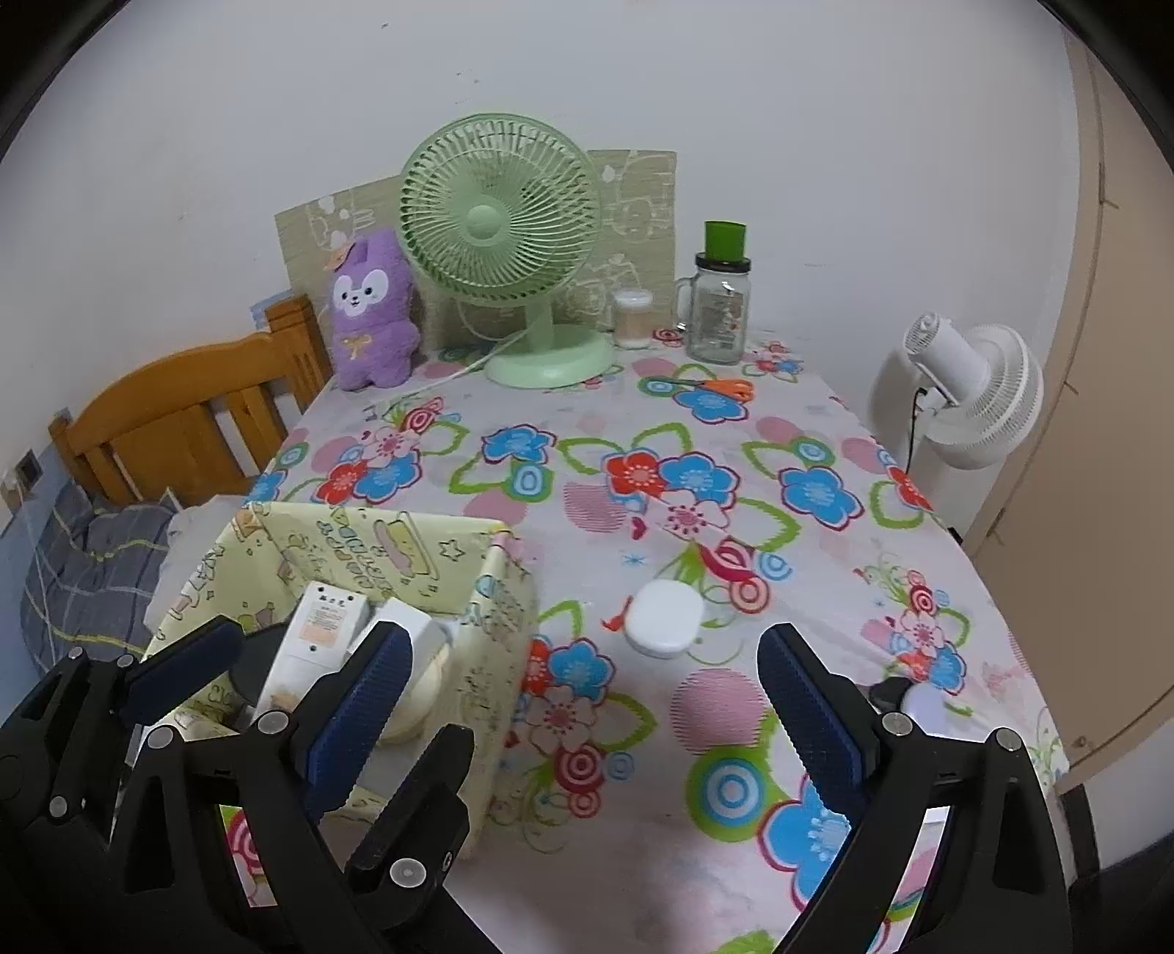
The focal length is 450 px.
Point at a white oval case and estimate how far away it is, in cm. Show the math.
Position in the image: (664, 616)
Edges: (626, 609), (700, 627)
Apparent span = sqrt((700 - 626)**2 + (627 - 609)**2) = 76 px
Actual span ~ 4.7 cm
Depth = focal length * actual span / apparent span = 450 * 4.7 / 76 = 27.8 cm
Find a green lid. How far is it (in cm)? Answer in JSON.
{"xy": [726, 241], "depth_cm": 45.8}
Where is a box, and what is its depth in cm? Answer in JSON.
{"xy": [412, 551], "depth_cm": 23.9}
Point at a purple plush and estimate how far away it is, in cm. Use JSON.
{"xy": [370, 309], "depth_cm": 51.0}
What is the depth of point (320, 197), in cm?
46.3
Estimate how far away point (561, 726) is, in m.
0.236
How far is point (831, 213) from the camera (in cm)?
53.2
